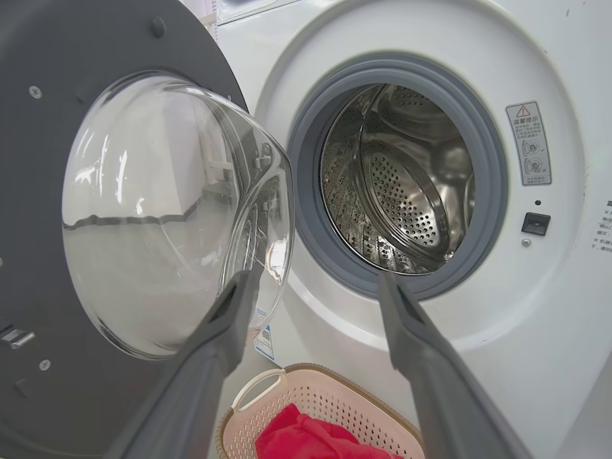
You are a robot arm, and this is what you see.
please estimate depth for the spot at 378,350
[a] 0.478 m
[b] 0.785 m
a
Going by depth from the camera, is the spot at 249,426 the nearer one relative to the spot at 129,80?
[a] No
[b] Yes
a
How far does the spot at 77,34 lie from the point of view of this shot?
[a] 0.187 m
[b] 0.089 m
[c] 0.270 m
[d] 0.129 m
a
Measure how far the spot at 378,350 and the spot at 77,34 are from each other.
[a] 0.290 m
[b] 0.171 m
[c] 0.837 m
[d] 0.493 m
d
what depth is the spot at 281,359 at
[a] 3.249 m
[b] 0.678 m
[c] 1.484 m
b
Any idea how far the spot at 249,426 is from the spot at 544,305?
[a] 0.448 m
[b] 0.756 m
a
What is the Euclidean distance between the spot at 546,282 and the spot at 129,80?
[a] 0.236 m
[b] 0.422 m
b
